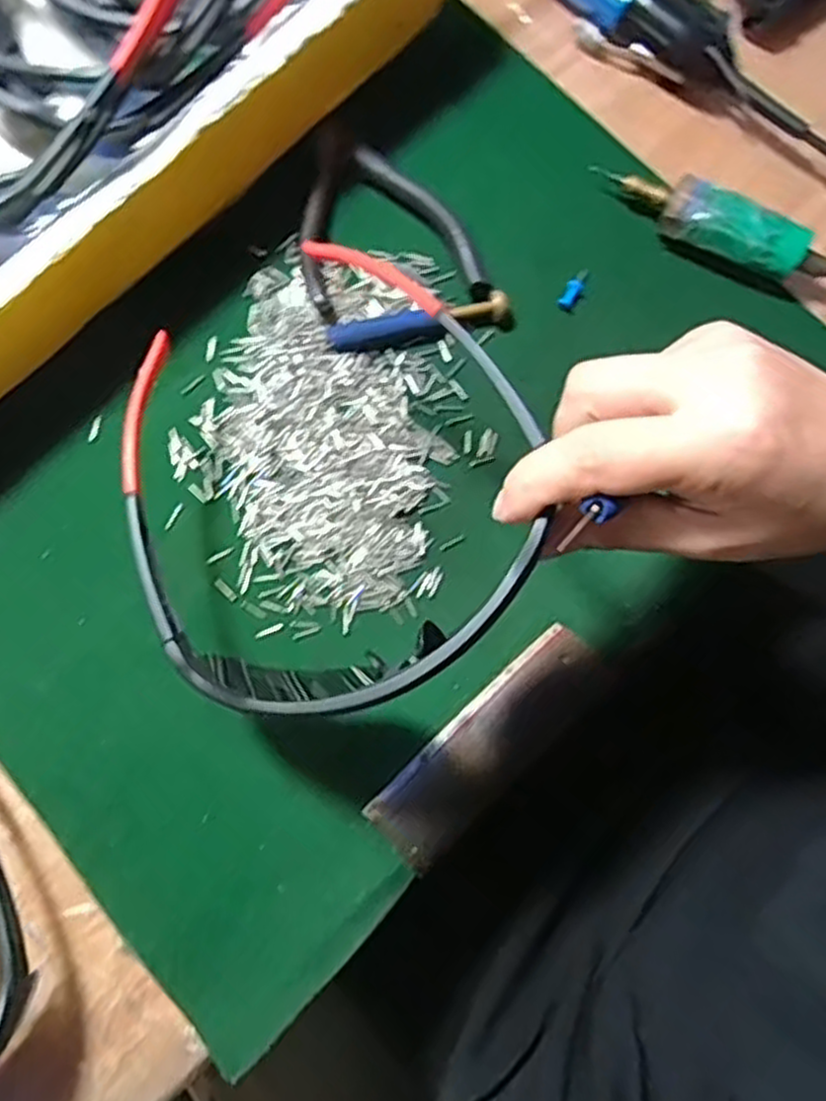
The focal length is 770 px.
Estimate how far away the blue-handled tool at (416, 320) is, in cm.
37.0
